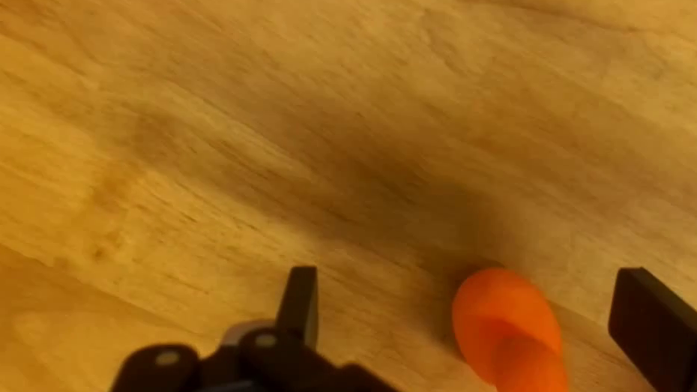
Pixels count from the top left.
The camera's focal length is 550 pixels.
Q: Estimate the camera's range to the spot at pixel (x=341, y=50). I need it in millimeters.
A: Approximately 202 mm
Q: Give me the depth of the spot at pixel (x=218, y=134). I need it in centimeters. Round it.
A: Approximately 21 cm
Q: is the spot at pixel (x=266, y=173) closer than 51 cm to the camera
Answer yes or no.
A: Yes
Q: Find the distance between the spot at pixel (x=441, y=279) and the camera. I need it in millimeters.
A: Approximately 213 mm
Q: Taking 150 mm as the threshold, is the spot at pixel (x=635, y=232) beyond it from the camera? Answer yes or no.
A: Yes
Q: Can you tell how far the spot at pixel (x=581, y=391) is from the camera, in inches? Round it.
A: Approximately 9 in
